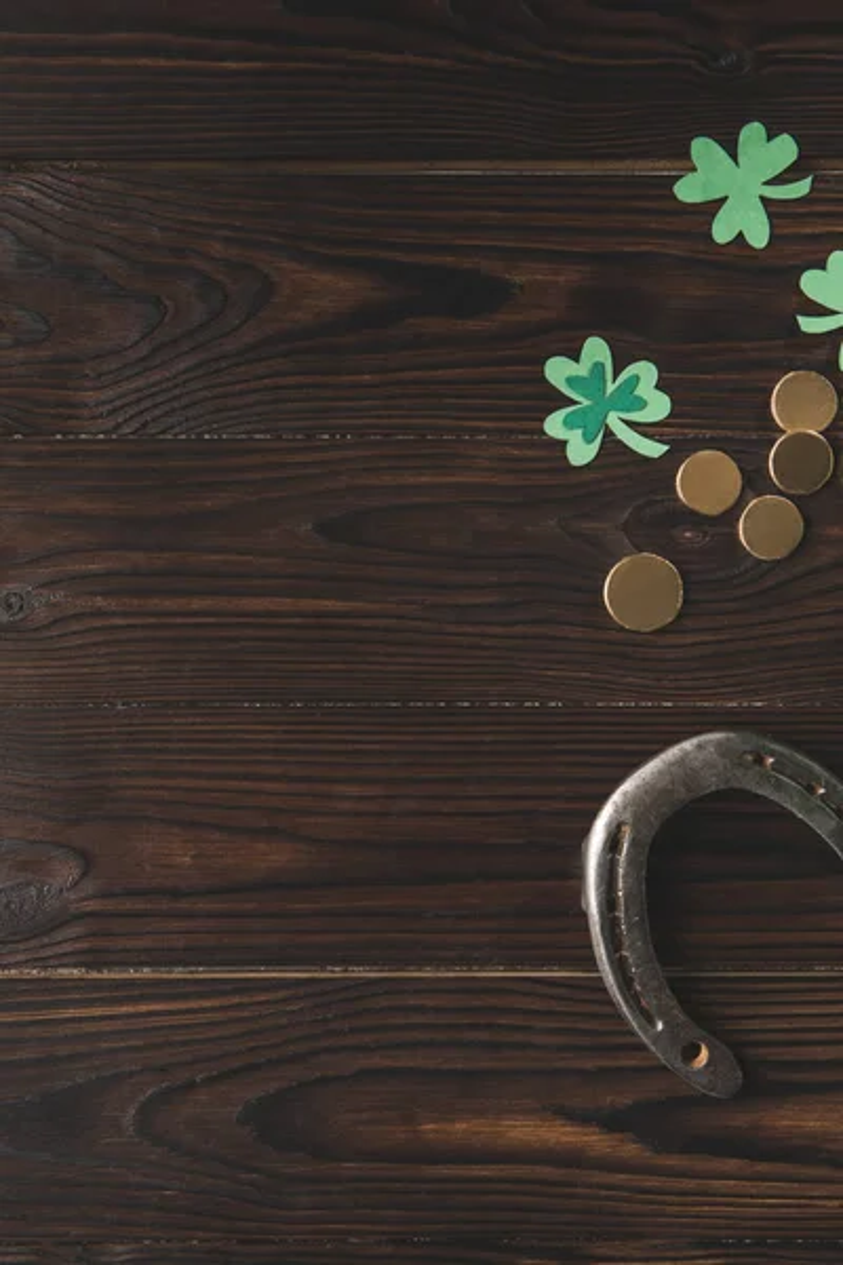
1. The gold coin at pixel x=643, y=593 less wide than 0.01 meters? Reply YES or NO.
NO.
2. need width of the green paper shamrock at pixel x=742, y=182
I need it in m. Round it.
About 0.05 meters.
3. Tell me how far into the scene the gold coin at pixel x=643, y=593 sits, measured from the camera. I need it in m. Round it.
0.74 meters from the camera.
